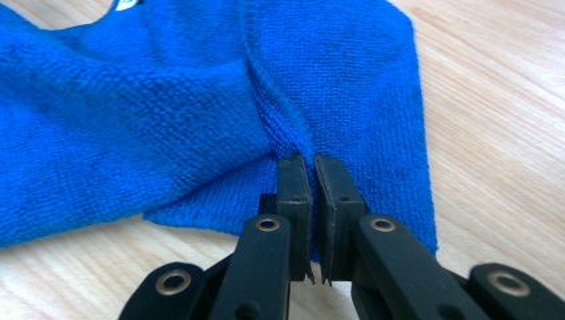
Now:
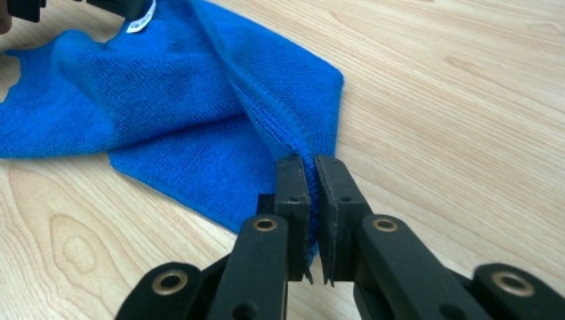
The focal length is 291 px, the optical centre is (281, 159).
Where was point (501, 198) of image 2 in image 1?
[459, 169]
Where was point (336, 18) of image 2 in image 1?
out of view
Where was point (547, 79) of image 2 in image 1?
[514, 41]
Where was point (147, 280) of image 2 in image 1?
on the gripper
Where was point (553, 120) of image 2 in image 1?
[517, 86]
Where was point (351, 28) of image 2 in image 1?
out of view
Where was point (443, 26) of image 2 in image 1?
out of view
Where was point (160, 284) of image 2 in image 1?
on the gripper
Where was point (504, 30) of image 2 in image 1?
out of view
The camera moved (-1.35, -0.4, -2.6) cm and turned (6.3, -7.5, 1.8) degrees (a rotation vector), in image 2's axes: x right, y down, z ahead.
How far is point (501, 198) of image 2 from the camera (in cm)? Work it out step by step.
Match in image 1: (459, 169)
Lens distortion: small
With the camera's turn undone = (459, 169) rotated by (-6.3, 7.5, -1.8) degrees = (519, 197)
Disparity in x = 519 - 501 = 18 px
Pixels from centre = 519 - 281 = 238 px
Depth = (focal length × move right - pixels from centre × move ahead) / disparity = (291 × (-1.35) - 238 × (-2.6)) / 18 = (-392.85 - (-618.8)) / 18 = 225.95 / 18 = 12.6 cm
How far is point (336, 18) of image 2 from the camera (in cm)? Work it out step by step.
Match in image 1: out of view, so can't triangulate
Depth ≈ 22.1 cm
